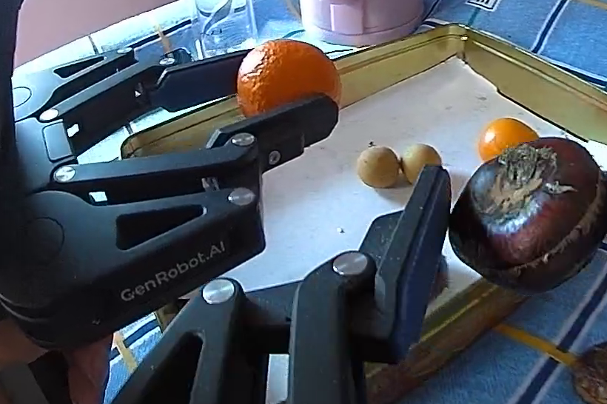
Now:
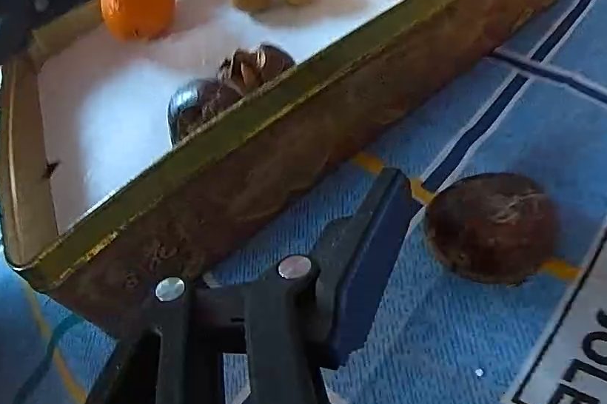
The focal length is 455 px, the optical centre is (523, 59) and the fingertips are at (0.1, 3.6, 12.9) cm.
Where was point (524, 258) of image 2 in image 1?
out of view
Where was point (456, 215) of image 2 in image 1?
[602, 372]
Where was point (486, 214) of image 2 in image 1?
out of view
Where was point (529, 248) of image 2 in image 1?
out of view
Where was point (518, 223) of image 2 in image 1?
out of view
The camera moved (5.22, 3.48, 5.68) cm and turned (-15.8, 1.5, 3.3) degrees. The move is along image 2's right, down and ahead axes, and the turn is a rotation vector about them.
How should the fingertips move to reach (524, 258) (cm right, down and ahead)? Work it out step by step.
Same point in image 1: out of view, so can't triangulate
Estimated depth ≈ 11.3 cm
Right of the camera ≈ 0.0 cm
Down from the camera ≈ 5.3 cm
Offset = (right, down, depth) − fingertips = (0.0, 5.3, 11.3) − (0.1, 3.6, 12.9) = (-0.1, 1.7, -1.6) cm
Between the fingers? maybe
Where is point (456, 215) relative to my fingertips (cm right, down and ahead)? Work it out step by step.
Same point in image 1: (602, 372)
Lens distortion: too large to triangulate
Estimated depth ≈ 12.4 cm
Right of the camera ≈ -1.9 cm
Down from the camera ≈ 4.5 cm
Offset = (right, down, depth) − fingertips = (-1.9, 4.5, 12.4) − (0.1, 3.6, 12.9) = (-2.0, 0.9, -0.5) cm
Between the fingers? maybe
